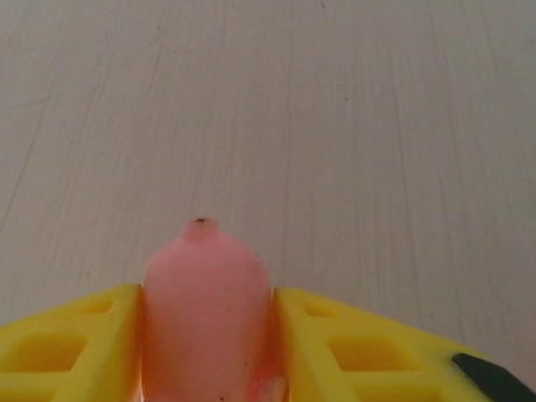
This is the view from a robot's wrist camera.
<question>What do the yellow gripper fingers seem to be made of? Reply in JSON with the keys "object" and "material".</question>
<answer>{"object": "yellow gripper fingers", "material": "plastic"}</answer>
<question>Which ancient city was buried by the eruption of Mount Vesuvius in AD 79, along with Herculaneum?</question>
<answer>Pompeii was buried by the eruption along with Herculaneum.</answer>
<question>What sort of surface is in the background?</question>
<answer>A pale, scratched flat surface</answer>
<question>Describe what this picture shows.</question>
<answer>A rounded pink object with a small nub at its tip is held between two gripper fingers in front of a plain, pale, lightly scratched surface.</answer>
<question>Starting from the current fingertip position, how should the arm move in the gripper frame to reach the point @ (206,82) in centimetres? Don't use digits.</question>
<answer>zero centimetres to the left; two centimetres up; seven centimetres forward</answer>
